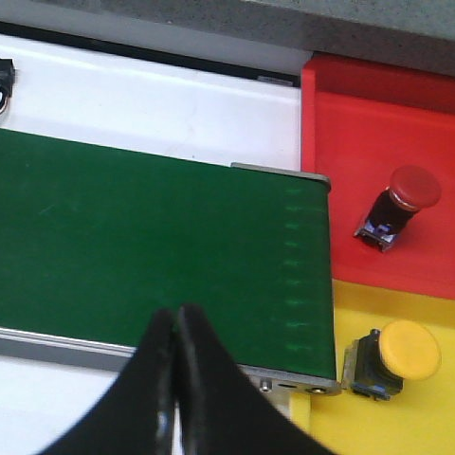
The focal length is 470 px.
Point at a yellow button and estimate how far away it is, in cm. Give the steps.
Pixel: (409, 351)
Endpoints: (379, 349), (439, 349)
Size in the image = 439 - 379 = 60 px
Real size ≈ 3.7 cm
Distance = focal length × real size / size in the image = 470 × 3.7 / 60 = 29.0 cm
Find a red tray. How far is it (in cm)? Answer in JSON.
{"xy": [376, 118], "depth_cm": 49.4}
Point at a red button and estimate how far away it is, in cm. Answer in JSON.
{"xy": [416, 187], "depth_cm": 35.7}
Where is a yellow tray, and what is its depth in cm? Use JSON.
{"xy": [433, 417], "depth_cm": 34.4}
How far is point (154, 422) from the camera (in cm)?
6.8
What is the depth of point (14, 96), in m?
0.463
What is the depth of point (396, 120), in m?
0.496
